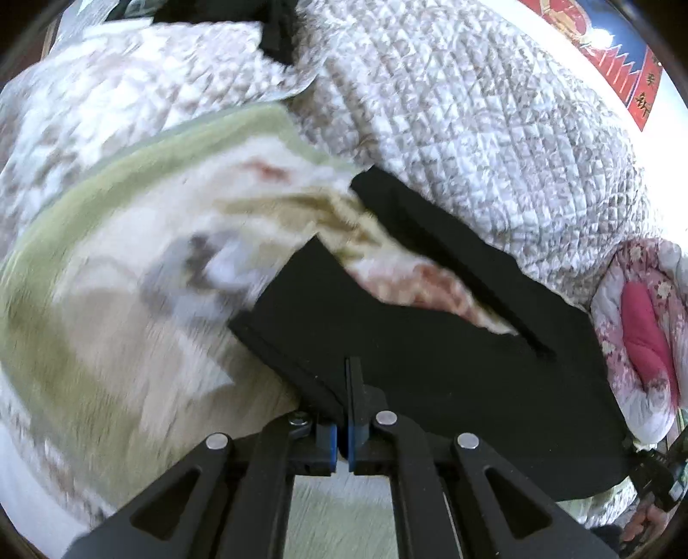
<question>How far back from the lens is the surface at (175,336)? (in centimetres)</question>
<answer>12.3 centimetres from the camera.</answer>
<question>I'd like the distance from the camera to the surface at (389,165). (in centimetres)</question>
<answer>40.3 centimetres, roughly.</answer>
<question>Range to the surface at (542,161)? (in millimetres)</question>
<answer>Around 351 millimetres.</answer>
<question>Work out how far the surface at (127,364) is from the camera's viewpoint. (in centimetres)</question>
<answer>It's 10.4 centimetres away.</answer>
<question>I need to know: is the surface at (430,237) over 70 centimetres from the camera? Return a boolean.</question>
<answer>false</answer>
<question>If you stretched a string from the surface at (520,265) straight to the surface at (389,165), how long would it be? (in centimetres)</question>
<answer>approx 35.5 centimetres</answer>
